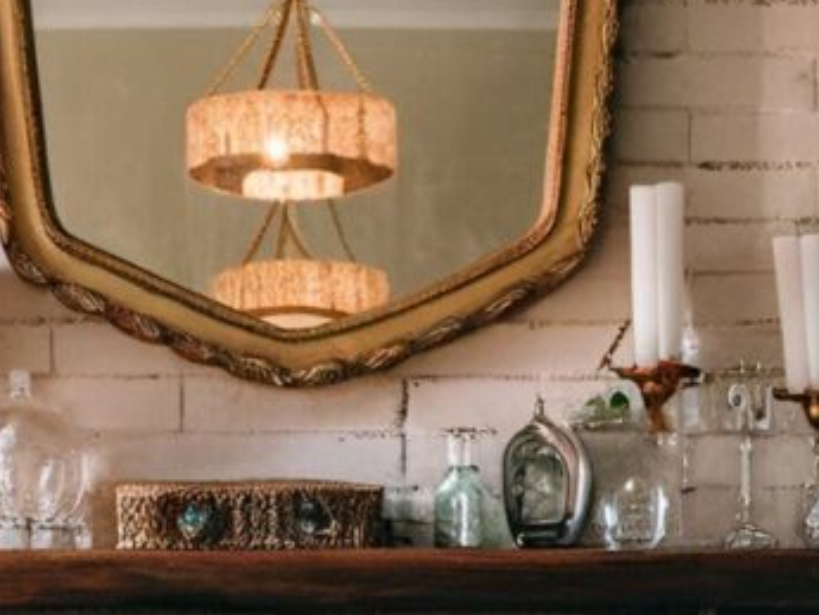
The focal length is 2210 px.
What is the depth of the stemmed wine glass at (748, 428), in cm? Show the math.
Edges: (740, 364), (757, 547)
True span ≈ 23.2 cm
Span in pixels = √((757 − 740)² + (547 − 364)²) = 184 px
Distance from the camera = focal length × true span ÷ span in pixels = 2210 × 23.2 ÷ 184 = 278.7 cm
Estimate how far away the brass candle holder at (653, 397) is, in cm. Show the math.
Edges: (615, 372), (701, 372)
True span ≈ 10.5 cm
Span in pixels = 701 − 615 = 86 px
Distance from the camera = focal length × true span ÷ span in pixels = 2210 × 10.5 ÷ 86 = 269.8 cm
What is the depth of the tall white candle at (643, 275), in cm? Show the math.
Edges: (643, 184), (645, 367)
True span ≈ 22.1 cm
Span in pixels = √((645 − 643)² + (367 − 184)²) = 183 px
Distance from the camera = focal length × true span ÷ span in pixels = 2210 × 22.1 ÷ 183 = 266.9 cm
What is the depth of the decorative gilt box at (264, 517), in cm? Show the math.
Edges: (113, 515), (384, 515)
True span ≈ 32.7 cm
Span in pixels = 384 − 113 = 271 px
Distance from the camera = focal length × true span ÷ span in pixels = 2210 × 32.7 ÷ 271 = 266.7 cm
